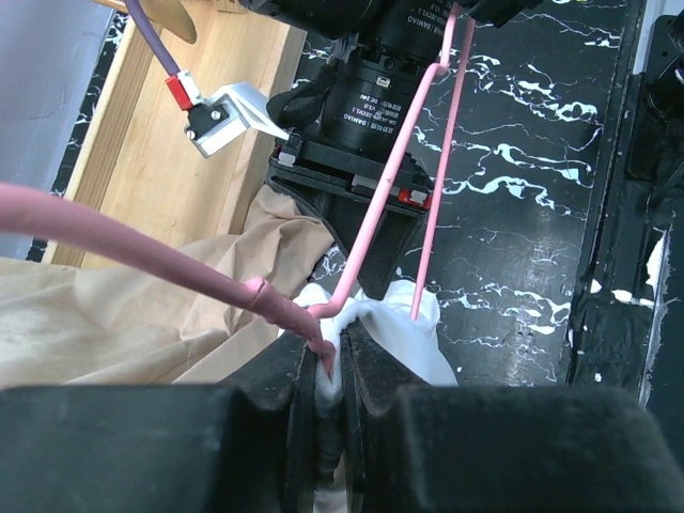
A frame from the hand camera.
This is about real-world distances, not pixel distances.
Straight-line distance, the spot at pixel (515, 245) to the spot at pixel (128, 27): 580 mm.
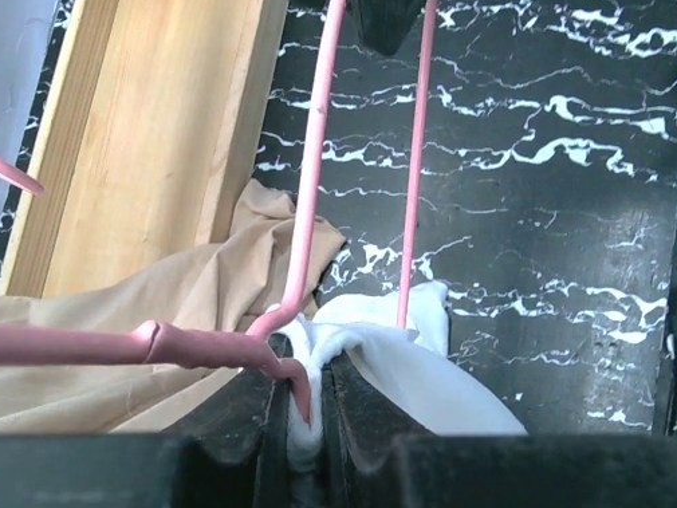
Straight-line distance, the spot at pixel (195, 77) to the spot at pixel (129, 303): 280 mm.
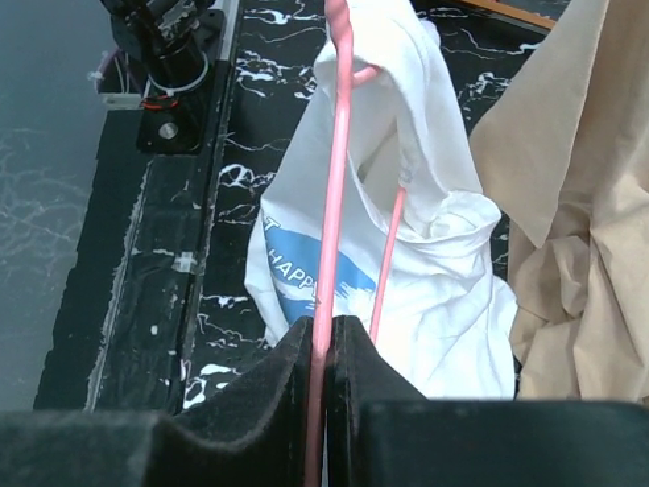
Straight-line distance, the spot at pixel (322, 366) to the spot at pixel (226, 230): 412 mm.
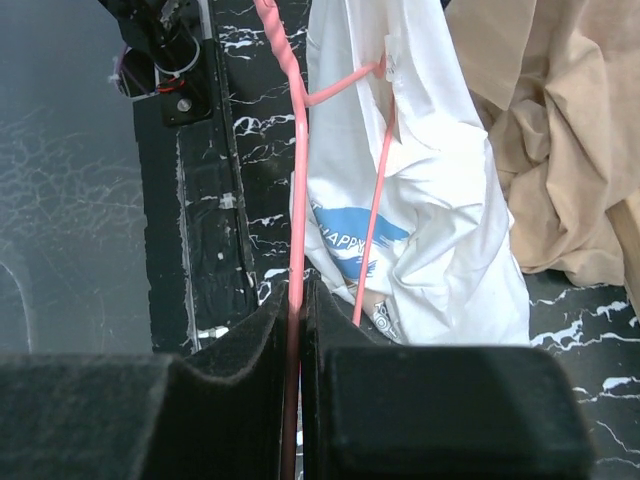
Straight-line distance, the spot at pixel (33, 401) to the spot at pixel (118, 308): 500 mm.
